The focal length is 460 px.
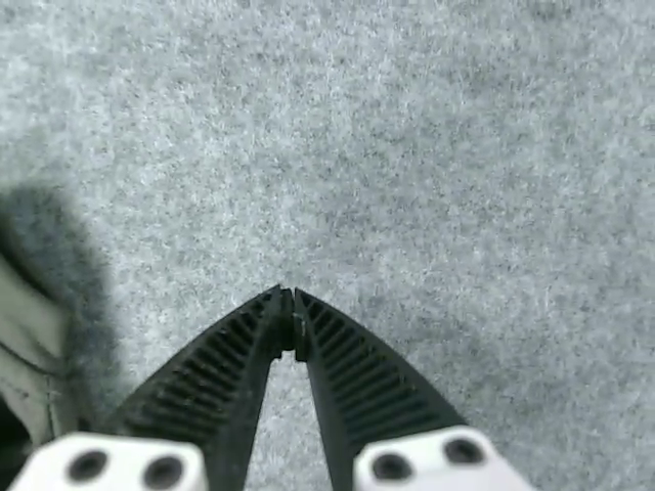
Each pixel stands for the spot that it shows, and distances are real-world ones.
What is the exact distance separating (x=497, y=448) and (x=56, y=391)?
0.484 ft

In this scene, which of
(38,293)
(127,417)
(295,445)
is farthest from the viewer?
(295,445)

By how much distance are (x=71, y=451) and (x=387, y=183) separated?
4.45 inches

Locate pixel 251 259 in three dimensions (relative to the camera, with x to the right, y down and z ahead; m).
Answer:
(-0.023, 0.007, 0.152)

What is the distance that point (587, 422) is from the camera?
16.9 centimetres

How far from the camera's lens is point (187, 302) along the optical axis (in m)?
0.15

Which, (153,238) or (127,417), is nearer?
(127,417)

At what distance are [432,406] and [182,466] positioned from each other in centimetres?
4.6

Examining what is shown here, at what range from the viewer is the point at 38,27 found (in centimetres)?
14.0

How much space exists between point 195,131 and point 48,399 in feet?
0.30

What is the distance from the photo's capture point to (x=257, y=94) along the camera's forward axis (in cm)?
14.7

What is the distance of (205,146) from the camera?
0.483ft

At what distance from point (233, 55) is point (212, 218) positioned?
51mm

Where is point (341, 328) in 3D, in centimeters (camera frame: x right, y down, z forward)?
(0.5, 2.2, 11.6)

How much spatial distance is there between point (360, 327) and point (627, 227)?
4.29 inches

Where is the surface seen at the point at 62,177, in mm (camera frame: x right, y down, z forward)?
(-81, -19, 145)

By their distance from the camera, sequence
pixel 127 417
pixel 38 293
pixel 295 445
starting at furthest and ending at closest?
pixel 295 445 → pixel 38 293 → pixel 127 417

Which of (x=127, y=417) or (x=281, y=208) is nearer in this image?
(x=127, y=417)

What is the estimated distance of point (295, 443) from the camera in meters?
0.16

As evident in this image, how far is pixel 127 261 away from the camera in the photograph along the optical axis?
5.89 inches

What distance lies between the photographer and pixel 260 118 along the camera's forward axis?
148 mm

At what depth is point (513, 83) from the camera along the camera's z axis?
152 millimetres
